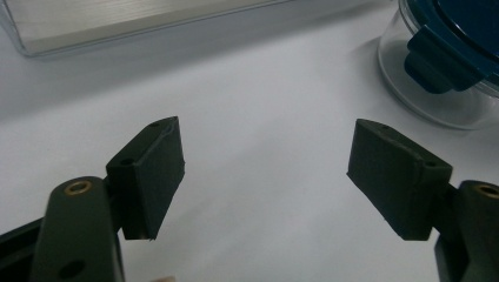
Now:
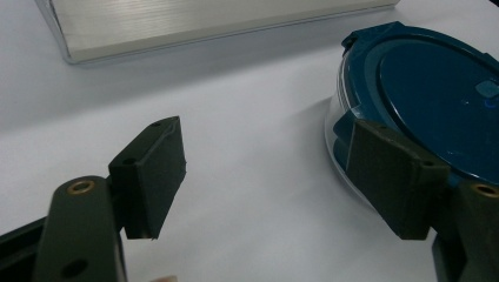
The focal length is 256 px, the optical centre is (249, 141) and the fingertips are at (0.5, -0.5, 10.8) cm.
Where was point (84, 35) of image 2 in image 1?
[39, 23]
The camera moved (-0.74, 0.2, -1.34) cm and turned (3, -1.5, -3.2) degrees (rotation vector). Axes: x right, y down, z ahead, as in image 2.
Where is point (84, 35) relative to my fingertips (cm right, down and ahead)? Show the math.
In image 1: (39, 23)
Lens distortion: small
Corrected for the turn = (39, 23) rotated by (-3, 1.5, 3.2) degrees = (61, 30)
Parallax in x = 61 − 84 = -23 px
Pixels from centre = 61 − 249 = -188 px
Depth = (focal length × move right − pixels from centre × move ahead) ÷ parallax = (256 × (-0.74) − (-188) × (-1.34)) ÷ (-23) = (-189.44 − 251.92) ÷ (-23) = -441.36 ÷ (-23) = 19.2 cm
Right of the camera = (x − centre x) × depth ÷ focal length = (84 − 249) × 19.2 ÷ 256 = -12.4 cm
Down from the camera = (y − centre y) × depth ÷ focal length = (35 − 141) × 19.2 ÷ 256 = -7.9 cm
Offset = (right, down, depth) − fingertips = (-12.4, -7.9, 19.2) − (0.5, -0.5, 10.8) = (-12.9, -7.4, 8.4) cm
Would the fingertips close on that exact spot? no
